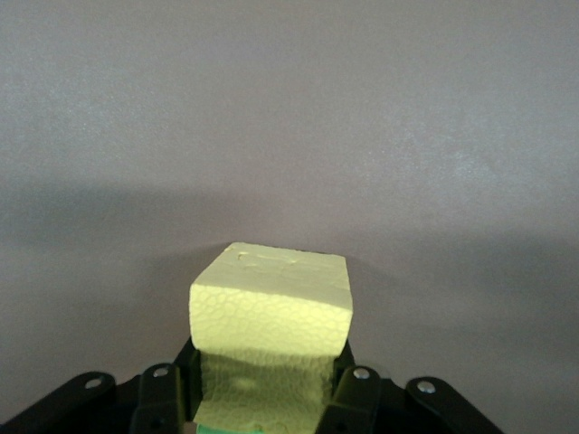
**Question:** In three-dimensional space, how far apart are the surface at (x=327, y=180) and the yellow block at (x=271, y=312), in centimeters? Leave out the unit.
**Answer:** 8.5

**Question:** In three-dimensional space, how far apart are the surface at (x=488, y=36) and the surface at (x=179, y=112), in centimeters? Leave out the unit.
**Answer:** 16.3

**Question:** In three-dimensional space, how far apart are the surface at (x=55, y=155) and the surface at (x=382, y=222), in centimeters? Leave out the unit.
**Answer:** 17.3

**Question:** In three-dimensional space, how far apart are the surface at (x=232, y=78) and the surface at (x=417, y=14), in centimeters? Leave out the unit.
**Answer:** 9.9

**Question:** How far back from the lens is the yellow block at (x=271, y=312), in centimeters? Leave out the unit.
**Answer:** 12.2

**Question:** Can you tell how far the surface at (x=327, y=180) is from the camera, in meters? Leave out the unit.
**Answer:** 0.184

